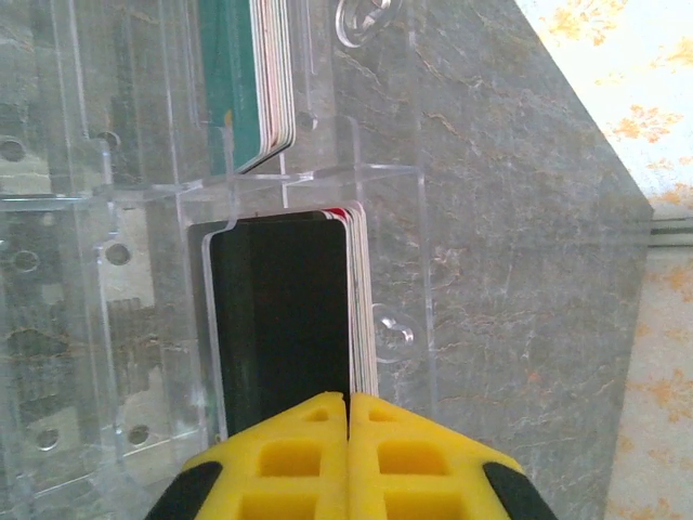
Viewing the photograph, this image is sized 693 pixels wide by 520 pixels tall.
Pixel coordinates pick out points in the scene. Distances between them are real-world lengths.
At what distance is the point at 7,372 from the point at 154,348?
4.6cm

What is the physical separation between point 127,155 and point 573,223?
0.371 m

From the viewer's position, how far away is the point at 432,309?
0.269m

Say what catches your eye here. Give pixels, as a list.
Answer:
- clear stand [141,271]

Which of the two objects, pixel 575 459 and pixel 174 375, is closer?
pixel 174 375

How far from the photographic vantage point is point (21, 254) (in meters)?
0.141

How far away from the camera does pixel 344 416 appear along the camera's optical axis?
3.12 inches

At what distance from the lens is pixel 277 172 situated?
0.667ft

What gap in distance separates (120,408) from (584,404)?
409 millimetres

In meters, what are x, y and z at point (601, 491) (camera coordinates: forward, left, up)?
(0.435, -0.260, -0.243)

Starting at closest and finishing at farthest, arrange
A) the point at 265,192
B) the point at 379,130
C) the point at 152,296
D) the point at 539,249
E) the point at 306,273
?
the point at 306,273 → the point at 152,296 → the point at 265,192 → the point at 379,130 → the point at 539,249

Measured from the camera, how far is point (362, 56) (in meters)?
0.232

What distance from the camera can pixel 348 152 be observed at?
8.87 inches

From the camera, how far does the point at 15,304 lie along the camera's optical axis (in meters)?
0.140

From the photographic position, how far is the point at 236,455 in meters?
0.065

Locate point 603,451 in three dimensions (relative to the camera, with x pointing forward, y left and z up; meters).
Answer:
(0.438, -0.264, -0.203)

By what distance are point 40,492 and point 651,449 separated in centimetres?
57.9
